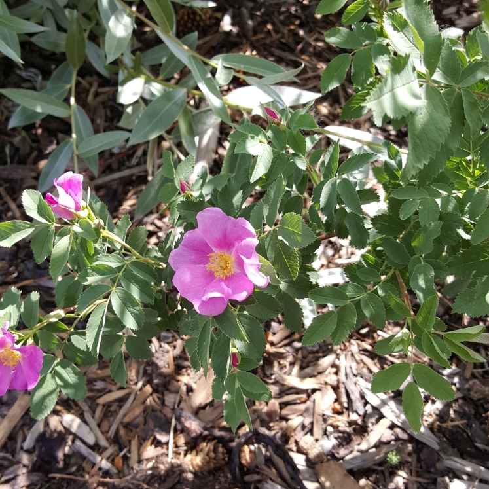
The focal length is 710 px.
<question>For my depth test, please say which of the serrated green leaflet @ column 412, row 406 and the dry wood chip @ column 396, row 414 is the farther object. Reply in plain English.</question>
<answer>The dry wood chip, I'd say.</answer>
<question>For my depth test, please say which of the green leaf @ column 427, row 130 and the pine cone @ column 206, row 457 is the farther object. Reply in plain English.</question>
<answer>The pine cone, I'd say.</answer>
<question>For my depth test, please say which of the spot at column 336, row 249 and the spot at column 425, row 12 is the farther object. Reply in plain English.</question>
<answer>The spot at column 336, row 249, I'd say.</answer>
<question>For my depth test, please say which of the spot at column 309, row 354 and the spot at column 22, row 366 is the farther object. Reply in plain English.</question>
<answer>The spot at column 309, row 354, I'd say.</answer>
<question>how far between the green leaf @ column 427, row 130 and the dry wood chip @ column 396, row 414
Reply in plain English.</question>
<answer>Straight line: 262 mm.</answer>
